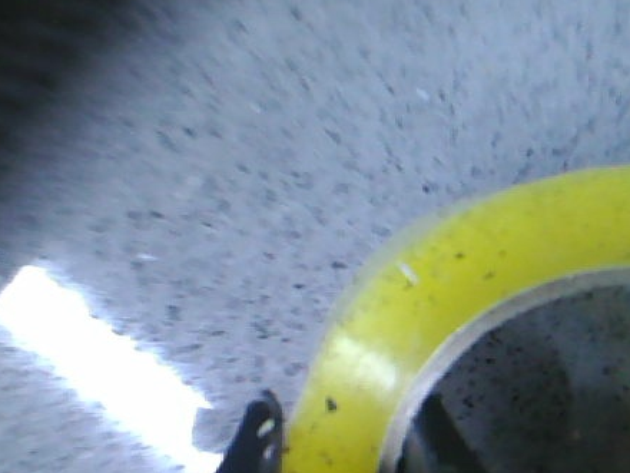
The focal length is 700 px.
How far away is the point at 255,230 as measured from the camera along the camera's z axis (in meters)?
0.193

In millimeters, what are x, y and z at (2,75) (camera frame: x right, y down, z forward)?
(-90, -46, 205)

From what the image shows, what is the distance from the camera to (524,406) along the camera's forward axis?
0.578 ft

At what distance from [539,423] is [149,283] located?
0.358ft

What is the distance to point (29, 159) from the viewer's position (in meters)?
0.201

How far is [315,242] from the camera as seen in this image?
7.52 inches

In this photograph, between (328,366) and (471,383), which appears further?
(471,383)

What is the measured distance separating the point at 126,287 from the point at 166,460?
0.158 feet

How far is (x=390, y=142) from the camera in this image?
193 millimetres

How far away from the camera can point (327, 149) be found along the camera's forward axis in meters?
0.194

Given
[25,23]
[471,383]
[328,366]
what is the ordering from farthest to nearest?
1. [25,23]
2. [471,383]
3. [328,366]

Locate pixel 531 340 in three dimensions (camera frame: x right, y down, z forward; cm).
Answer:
(5.5, 2.6, 17.7)

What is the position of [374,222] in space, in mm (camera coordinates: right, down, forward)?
(16, -4, 190)

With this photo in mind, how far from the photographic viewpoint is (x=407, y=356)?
9.9cm

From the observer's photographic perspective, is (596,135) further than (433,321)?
Yes

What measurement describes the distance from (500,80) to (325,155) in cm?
5.2

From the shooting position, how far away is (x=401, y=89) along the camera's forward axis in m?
0.195

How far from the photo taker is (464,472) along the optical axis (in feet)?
0.286

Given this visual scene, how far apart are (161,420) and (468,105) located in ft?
0.392

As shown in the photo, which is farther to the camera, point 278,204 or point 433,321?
point 278,204

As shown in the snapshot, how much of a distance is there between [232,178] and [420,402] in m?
0.112

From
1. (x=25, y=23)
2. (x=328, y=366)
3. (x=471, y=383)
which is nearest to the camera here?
(x=328, y=366)

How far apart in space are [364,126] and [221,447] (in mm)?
95
